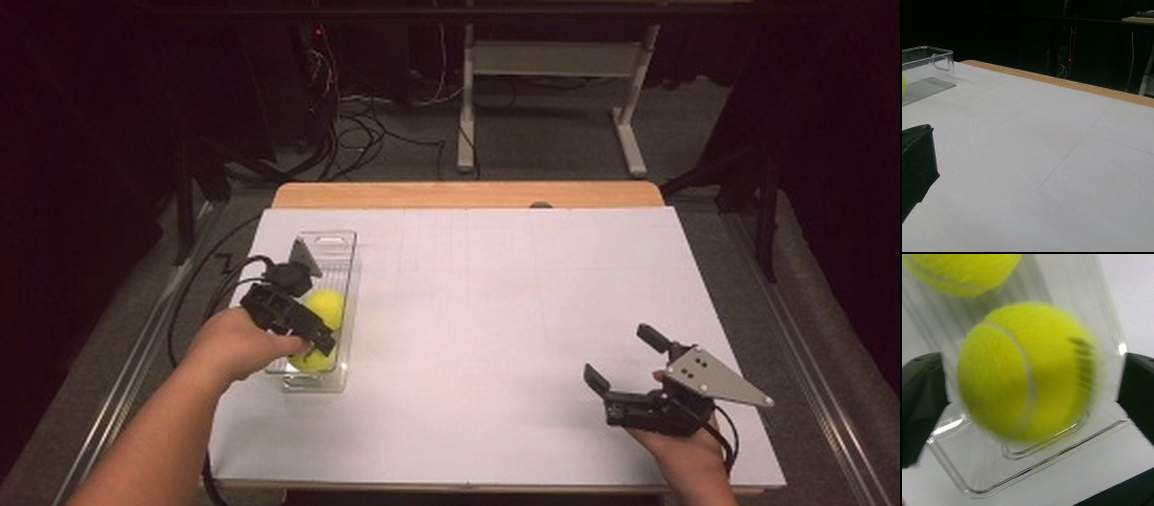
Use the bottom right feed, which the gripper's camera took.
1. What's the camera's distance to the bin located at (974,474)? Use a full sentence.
From where the picture was taken, the bin located at (974,474) is about 19.5 cm away.
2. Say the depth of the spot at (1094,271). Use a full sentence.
Looking through the camera, the spot at (1094,271) is about 16.5 cm away.
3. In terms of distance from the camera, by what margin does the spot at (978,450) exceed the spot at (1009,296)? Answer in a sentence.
The depth of the spot at (978,450) minus the depth of the spot at (1009,296) comes out to 3.0 cm.
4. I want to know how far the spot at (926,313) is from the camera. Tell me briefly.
The spot at (926,313) sits 15.3 cm from the camera.
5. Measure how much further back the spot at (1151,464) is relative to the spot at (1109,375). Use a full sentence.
From the viewpoint, the spot at (1151,464) is farther than the spot at (1109,375) by approximately 3.5 cm.
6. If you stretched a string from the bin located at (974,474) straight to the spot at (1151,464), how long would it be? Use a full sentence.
The distance of the bin located at (974,474) from the spot at (1151,464) is about 17.0 cm.
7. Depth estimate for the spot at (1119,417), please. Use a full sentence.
The photo places the spot at (1119,417) at a depth of 20.3 cm.
